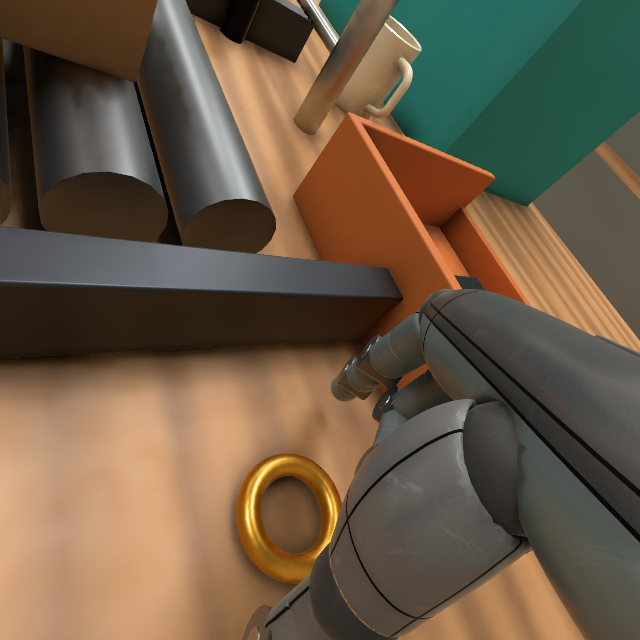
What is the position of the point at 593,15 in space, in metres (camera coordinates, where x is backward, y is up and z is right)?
(-0.491, 0.360, 0.324)

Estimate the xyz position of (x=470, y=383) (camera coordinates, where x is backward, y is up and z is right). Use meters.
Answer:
(-0.097, -0.015, 0.035)

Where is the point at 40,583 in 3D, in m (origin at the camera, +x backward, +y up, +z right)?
(-0.148, -0.094, -0.099)

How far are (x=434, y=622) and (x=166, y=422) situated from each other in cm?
17.7

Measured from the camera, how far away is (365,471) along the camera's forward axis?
9.7 cm

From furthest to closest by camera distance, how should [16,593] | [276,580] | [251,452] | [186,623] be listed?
[251,452]
[276,580]
[186,623]
[16,593]

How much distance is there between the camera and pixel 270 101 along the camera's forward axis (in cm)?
46.7

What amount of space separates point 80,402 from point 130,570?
0.074 metres

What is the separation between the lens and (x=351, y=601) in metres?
0.096

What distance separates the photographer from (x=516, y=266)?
1.993 ft

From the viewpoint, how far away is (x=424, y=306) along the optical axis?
0.489 ft

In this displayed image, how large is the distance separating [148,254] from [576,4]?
0.573m

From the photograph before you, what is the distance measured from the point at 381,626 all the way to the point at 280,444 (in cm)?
14.2

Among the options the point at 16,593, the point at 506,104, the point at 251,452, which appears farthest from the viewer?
the point at 506,104

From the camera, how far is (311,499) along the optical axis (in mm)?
223

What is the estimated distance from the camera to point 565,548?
6.1 cm

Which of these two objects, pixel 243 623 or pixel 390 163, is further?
pixel 390 163

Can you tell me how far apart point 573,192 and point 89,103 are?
5.282ft

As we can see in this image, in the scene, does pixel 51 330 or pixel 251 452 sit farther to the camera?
pixel 251 452

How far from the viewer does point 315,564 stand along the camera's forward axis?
0.112 meters

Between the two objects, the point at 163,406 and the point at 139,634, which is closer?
the point at 139,634

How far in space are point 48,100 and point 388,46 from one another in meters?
0.429

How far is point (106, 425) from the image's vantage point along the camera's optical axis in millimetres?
188
